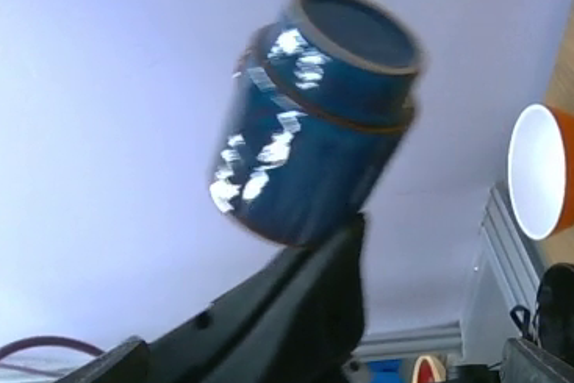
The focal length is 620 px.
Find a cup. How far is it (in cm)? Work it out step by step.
Position in the image: (570, 172)
Edge pixels: (558, 110), (558, 230)
Span in pixels = 230 - 110 = 120 px
Real span: about 9.9 cm
Depth = focal length * real span / span in pixels = 620 * 9.9 / 120 = 51.1 cm
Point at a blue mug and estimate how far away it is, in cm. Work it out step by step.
Position in the image: (299, 168)
Edge pixels: (229, 117), (373, 185)
Span in pixels = sqrt((373 - 229)^2 + (185 - 117)^2) = 159 px
Real span: about 5.8 cm
Depth = focal length * real span / span in pixels = 620 * 5.8 / 159 = 22.6 cm
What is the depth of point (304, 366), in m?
0.275
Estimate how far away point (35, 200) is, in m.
0.714
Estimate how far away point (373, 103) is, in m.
0.200
